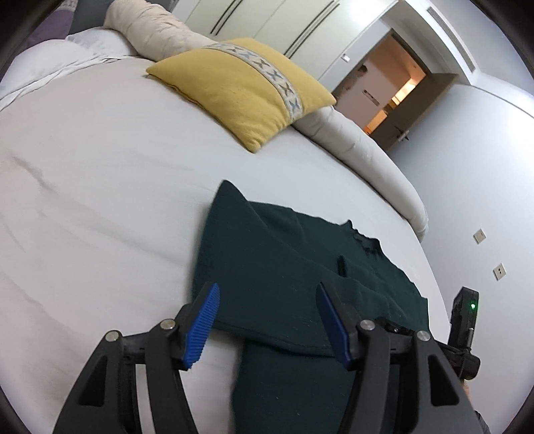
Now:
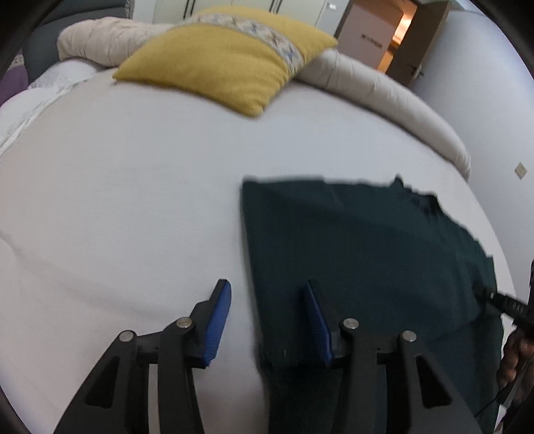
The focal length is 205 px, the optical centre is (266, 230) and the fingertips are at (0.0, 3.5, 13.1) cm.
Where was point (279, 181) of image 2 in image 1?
[256, 202]
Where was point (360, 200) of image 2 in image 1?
[316, 228]
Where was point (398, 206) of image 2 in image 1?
[344, 240]
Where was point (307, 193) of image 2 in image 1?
[274, 212]
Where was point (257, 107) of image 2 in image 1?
[257, 144]
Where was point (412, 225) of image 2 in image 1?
[352, 254]
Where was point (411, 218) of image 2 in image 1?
[353, 251]
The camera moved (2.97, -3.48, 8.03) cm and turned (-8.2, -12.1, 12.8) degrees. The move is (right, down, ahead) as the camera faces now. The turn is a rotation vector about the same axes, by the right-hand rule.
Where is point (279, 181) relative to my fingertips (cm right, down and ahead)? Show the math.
Match in image 1: (256, 202)
Lens distortion: small
With the camera's turn undone = (256, 202) rotated by (8.2, 12.1, -12.8) degrees = (290, 169)
Shift in y = 169 - 181 = -12 px
Pixels from centre = 169 - 230 = -61 px
Depth = (focal length · move down - pixels from centre · move ahead) / shift = (205 · (-3.48) - (-61) · 8.03) / (-12) = (-713.4 - (-489.83)) / (-12) = -223.57 / (-12) = 18.6 cm
Right of the camera = (x - centre x) · depth / focal length = (279 - 266) · 18.6 / 205 = 1.2 cm
Down from the camera = (y - centre y) · depth / focal length = (181 - 230) · 18.6 / 205 = -4.4 cm
Offset = (right, down, depth) - fingertips = (1.2, -4.4, 18.6) - (0.0, 3.5, 13.1) = (1.2, -7.9, 5.5) cm
Between the fingers? no
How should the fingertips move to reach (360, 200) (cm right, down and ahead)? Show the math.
Match in image 1: (316, 228)
Lens distortion: too large to triangulate
Depth ≈ 19.7 cm
Right of the camera ≈ 9.9 cm
Down from the camera ≈ -3.1 cm
Offset = (right, down, depth) - fingertips = (9.9, -3.1, 19.7) - (0.0, 3.5, 13.1) = (9.9, -6.6, 6.6) cm
Between the fingers? no
